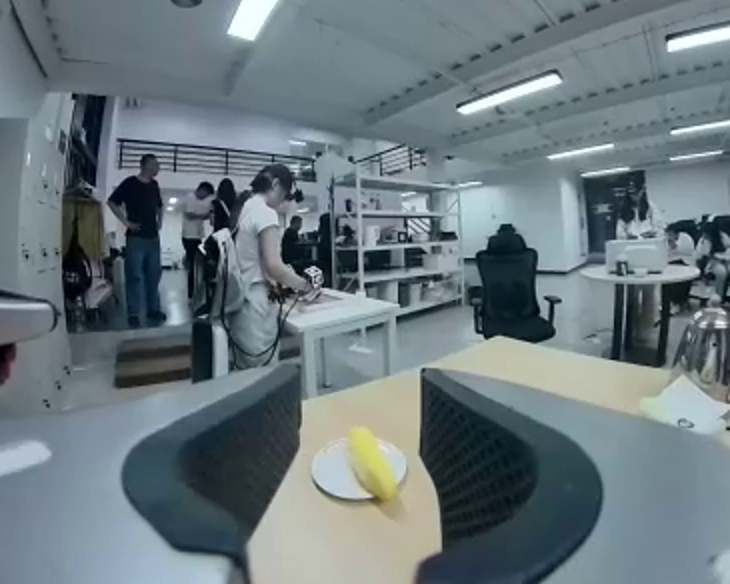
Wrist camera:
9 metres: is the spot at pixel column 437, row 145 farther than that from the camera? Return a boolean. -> false
